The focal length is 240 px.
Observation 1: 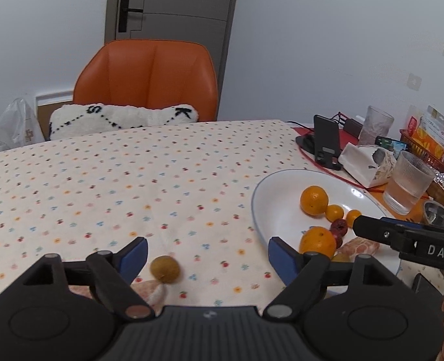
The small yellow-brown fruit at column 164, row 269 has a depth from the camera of 19.7 centimetres.
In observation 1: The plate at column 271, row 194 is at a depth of 30.0 centimetres.
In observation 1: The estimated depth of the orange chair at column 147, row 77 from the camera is 71.5 centimetres.
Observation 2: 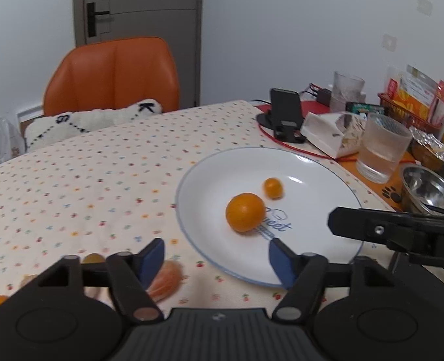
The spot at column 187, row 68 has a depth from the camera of 166.6 centimetres.
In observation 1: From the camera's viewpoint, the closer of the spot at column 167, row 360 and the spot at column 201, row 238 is the spot at column 167, row 360.
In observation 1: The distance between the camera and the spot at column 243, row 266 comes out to 23.7 centimetres.
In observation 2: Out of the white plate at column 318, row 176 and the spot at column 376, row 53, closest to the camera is the white plate at column 318, row 176.
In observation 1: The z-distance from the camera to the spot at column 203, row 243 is 25.2 centimetres.
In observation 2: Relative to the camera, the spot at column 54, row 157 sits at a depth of 36.1 centimetres.
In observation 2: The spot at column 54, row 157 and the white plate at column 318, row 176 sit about 43.3 centimetres from each other.
